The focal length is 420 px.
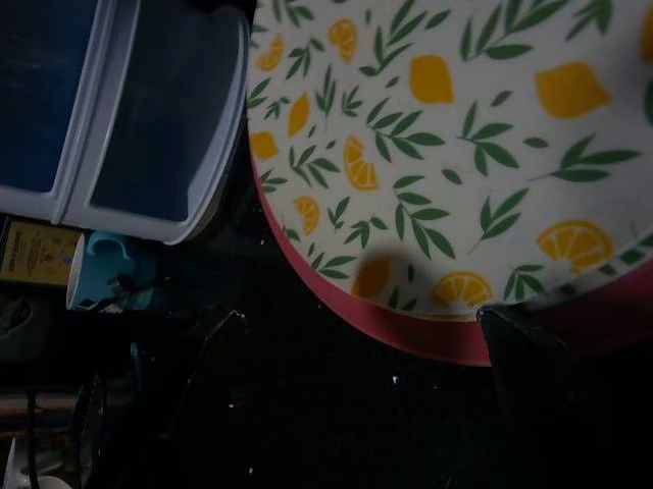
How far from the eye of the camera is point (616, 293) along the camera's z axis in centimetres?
9.3

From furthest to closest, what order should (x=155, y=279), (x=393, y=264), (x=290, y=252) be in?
(x=155, y=279)
(x=290, y=252)
(x=393, y=264)

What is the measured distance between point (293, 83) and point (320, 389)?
150mm

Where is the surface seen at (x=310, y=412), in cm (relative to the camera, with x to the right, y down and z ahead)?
(-1.2, 8.4, 20.4)

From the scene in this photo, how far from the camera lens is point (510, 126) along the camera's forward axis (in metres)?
0.11

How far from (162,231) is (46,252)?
185 mm

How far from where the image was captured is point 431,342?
5.20 inches

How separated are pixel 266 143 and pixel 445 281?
0.409ft

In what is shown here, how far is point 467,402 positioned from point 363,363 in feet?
0.17

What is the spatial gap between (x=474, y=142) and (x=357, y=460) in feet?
0.45

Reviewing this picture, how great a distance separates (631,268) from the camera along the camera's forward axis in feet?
0.30

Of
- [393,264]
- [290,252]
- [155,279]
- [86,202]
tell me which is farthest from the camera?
[155,279]

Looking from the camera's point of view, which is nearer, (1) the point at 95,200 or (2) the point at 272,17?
(2) the point at 272,17

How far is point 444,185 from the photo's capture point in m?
0.13

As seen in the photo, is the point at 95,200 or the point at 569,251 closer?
the point at 569,251

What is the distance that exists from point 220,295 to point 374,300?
199 millimetres

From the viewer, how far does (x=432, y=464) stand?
14.3 cm

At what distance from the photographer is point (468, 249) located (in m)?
0.12

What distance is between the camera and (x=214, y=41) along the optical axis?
35.9cm

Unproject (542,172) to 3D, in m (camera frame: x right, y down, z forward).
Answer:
(0.053, -0.018, 0.105)

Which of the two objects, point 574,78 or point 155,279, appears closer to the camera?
point 574,78

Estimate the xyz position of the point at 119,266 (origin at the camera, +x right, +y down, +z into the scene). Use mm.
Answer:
(-237, 25, 451)

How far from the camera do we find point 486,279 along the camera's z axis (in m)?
0.11
